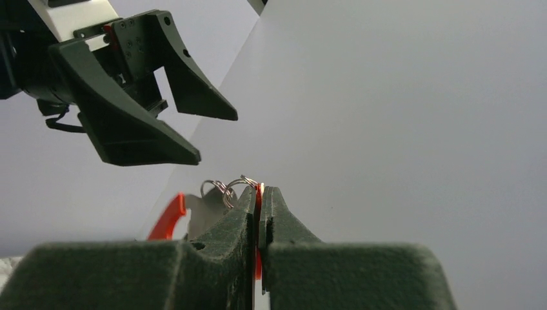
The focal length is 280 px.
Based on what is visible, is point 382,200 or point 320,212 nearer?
point 382,200

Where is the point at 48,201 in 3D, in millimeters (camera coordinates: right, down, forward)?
(-588, 116, 715)

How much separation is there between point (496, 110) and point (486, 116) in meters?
0.024

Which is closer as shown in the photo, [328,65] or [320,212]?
[320,212]

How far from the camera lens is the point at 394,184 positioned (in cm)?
69.6

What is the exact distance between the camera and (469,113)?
0.647m

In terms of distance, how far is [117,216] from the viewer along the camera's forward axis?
0.920m

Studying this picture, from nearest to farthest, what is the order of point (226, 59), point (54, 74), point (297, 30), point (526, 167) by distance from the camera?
point (54, 74) → point (526, 167) → point (297, 30) → point (226, 59)

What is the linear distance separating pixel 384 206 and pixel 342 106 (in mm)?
292

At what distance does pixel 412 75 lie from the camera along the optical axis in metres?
0.713

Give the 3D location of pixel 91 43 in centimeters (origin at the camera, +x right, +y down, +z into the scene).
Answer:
(-14.6, -8.9, 21.8)

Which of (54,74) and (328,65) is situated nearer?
(54,74)

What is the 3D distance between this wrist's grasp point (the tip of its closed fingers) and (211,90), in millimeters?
159

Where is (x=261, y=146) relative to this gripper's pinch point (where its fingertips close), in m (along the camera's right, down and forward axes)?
(-0.037, -0.052, 0.725)

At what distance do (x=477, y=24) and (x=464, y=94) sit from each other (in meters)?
0.178

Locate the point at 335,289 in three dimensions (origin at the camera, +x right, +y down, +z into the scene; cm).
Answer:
(0.7, 1.5, 3.1)

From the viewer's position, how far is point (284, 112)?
85.9 cm

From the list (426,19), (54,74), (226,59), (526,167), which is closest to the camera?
(54,74)

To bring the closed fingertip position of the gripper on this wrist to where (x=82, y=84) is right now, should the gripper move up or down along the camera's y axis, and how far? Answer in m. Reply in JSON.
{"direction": "up", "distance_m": 0.069}

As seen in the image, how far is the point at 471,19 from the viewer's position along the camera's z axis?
675 millimetres

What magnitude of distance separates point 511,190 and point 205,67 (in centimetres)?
87.3

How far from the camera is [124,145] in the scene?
9.34 inches

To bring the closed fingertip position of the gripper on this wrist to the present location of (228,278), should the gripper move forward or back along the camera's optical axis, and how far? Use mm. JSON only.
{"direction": "back", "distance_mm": 96}

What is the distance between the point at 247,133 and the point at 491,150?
644mm

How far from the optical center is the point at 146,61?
0.262 metres

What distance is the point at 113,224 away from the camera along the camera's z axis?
36.20 inches
